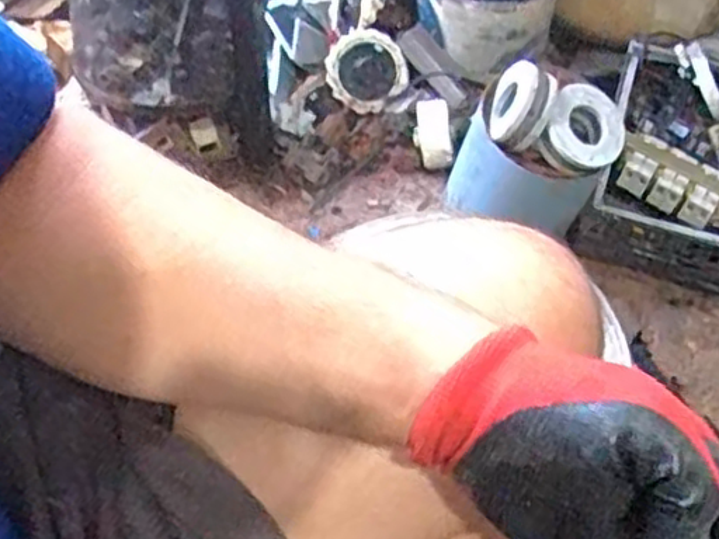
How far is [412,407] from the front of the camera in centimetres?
33.1

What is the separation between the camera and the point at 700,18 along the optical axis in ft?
3.942

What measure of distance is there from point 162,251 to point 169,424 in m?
0.076

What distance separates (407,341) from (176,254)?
0.098 m

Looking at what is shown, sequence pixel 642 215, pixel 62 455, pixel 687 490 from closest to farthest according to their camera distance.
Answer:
1. pixel 687 490
2. pixel 62 455
3. pixel 642 215

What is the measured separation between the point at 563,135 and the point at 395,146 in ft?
0.966

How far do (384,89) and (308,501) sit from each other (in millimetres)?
831

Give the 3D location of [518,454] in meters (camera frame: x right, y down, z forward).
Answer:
(0.058, 0.067, 0.311)

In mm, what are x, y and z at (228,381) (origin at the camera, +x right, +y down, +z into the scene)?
(-52, 45, 358)

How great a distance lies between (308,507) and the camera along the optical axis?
39.2 centimetres

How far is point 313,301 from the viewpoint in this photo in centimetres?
34.2

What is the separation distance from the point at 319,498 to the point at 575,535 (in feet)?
0.404

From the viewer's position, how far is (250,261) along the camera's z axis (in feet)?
1.149

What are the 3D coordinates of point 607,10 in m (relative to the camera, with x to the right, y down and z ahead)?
(0.366, -0.384, 1.214)

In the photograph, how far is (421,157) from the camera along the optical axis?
112.7cm

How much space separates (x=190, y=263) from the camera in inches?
13.71

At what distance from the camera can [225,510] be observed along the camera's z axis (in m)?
0.373

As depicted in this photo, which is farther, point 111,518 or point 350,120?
point 350,120

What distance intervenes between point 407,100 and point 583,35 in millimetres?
375

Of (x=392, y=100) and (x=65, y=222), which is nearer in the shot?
(x=65, y=222)

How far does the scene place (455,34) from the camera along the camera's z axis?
115.8 cm

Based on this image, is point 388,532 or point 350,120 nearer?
point 388,532

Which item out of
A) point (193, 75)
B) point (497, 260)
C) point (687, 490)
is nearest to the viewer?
point (687, 490)
